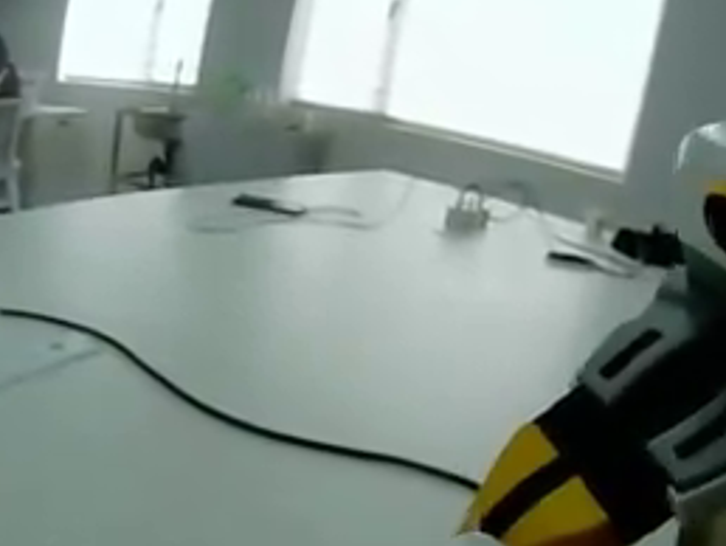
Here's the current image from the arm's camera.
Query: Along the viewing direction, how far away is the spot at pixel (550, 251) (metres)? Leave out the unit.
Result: 1.36
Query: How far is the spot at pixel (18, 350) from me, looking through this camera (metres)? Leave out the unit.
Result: 0.56
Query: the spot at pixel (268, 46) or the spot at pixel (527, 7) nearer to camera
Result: spot at pixel (527, 7)
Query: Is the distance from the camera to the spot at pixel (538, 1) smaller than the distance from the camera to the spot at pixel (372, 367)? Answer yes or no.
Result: no
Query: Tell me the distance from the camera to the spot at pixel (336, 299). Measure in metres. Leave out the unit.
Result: 0.84
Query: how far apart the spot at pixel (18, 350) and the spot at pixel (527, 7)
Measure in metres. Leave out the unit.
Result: 2.49
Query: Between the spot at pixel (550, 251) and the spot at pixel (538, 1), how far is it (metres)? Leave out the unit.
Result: 1.58
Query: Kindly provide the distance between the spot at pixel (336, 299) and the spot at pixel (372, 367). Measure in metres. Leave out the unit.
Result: 0.20
